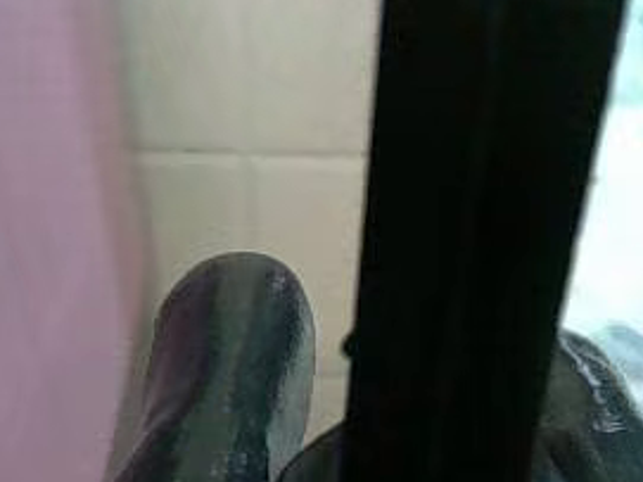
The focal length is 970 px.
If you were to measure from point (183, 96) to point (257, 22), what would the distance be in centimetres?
8.4

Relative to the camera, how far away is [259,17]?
28.88 inches

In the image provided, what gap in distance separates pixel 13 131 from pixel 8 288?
6.8 centimetres

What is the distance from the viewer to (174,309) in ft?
0.309

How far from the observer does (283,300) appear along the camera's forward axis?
0.092 metres

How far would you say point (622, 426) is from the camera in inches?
2.84

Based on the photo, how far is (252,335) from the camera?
84mm

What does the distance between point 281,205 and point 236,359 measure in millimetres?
739

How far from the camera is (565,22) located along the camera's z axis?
0.058 metres

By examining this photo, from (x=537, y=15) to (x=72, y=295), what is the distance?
1.549 ft

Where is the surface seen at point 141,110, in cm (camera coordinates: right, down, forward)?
(-14.3, -10.2, 77.7)

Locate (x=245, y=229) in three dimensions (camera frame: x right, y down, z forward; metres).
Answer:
(-0.065, -0.009, 0.830)

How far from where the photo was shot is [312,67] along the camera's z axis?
75.3 centimetres

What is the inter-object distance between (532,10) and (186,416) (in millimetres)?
37

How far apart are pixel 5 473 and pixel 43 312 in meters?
0.082

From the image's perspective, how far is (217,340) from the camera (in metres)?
0.083

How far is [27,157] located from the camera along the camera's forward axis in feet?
1.440

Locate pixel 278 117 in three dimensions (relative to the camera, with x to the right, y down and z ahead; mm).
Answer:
(-34, -96, 776)
